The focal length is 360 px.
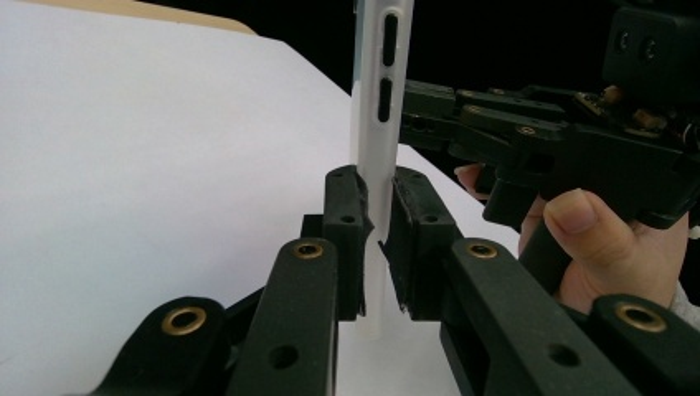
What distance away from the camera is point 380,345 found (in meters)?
0.233

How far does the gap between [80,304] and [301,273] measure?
153 mm

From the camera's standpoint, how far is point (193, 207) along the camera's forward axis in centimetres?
23.9

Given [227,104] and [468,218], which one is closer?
[227,104]

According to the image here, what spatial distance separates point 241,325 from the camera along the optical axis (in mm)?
69

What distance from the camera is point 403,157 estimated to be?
476 millimetres

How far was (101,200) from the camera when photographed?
0.681 ft

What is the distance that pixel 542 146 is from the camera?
12.8 centimetres

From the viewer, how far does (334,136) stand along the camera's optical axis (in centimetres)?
42.3

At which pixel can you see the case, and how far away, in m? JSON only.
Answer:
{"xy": [375, 165], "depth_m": 0.105}

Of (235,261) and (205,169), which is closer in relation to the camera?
(235,261)

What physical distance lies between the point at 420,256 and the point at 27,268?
18.4cm

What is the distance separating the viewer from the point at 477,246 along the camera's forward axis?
0.252ft

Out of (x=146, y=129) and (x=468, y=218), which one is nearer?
(x=146, y=129)

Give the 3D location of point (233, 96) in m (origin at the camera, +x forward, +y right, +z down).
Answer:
(0.372, -0.118, -0.105)

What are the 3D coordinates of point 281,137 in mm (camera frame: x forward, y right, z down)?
(360, -66, -60)

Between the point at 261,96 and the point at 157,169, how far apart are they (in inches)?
7.37

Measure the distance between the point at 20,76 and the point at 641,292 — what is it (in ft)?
1.250
